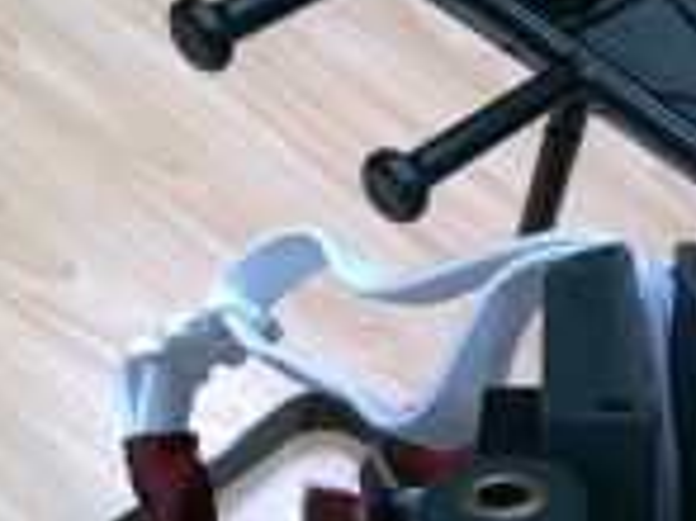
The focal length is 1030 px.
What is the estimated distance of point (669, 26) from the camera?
1.71 m

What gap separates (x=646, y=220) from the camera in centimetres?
44.2

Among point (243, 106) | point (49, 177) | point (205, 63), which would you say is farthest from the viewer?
point (243, 106)

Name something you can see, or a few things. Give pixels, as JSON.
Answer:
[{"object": "white strap", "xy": [348, 286]}, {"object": "black wire rack", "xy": [632, 116]}]

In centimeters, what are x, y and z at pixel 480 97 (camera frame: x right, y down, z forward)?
(6.3, -7.7, 48.5)

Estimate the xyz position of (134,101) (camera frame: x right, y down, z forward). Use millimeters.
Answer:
(-84, -65, 455)

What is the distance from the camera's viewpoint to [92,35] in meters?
0.48

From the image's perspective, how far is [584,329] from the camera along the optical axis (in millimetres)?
89

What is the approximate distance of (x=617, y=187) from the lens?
1.487 ft

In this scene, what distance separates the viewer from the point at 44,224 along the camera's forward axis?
0.40 meters

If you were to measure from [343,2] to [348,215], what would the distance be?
146 millimetres

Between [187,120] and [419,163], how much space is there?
29.8 cm

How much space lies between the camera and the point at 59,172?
42.2 cm

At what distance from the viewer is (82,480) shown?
335 millimetres

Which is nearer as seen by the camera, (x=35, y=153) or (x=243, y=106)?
(x=35, y=153)

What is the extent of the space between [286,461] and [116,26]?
240 mm

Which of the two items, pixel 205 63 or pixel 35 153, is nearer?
pixel 205 63

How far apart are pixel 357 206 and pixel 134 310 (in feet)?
0.32
